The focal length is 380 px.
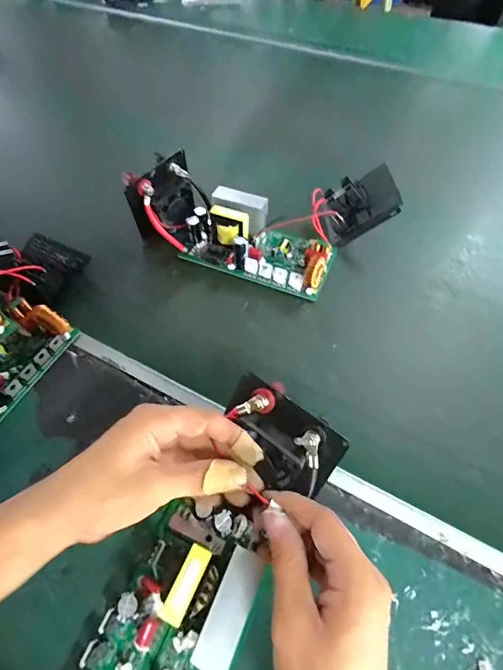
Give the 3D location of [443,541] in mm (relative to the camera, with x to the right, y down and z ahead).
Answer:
(158, 170, 309)

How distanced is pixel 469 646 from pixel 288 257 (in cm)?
40.8

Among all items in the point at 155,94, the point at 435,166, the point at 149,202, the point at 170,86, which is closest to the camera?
the point at 149,202

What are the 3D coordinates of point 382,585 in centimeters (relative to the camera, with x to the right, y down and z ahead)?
(7.0, 13.4, 20.1)

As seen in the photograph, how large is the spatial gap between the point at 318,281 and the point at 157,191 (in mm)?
229

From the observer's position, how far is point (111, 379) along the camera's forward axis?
40.8 cm

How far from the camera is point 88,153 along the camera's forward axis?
61.13 inches

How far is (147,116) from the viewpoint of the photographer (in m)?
1.448

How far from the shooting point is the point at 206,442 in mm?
269

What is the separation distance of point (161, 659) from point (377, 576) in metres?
0.180

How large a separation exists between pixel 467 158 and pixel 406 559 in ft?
2.853

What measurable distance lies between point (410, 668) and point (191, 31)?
4.349 feet

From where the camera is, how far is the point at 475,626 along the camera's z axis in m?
0.278

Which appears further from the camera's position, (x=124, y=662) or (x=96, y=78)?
(x=96, y=78)

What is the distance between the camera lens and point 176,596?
0.250 meters

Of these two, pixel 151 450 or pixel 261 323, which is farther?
pixel 261 323

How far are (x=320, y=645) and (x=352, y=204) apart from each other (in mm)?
455

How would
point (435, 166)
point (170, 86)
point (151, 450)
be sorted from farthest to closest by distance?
point (170, 86) > point (435, 166) > point (151, 450)

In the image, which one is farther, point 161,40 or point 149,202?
point 161,40

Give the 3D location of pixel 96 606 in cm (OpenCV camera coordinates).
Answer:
(-12.1, 21.2, 29.5)

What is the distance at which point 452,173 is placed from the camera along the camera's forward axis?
0.880 meters

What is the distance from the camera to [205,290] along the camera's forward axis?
47.5 cm

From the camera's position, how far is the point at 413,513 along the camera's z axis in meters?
0.324
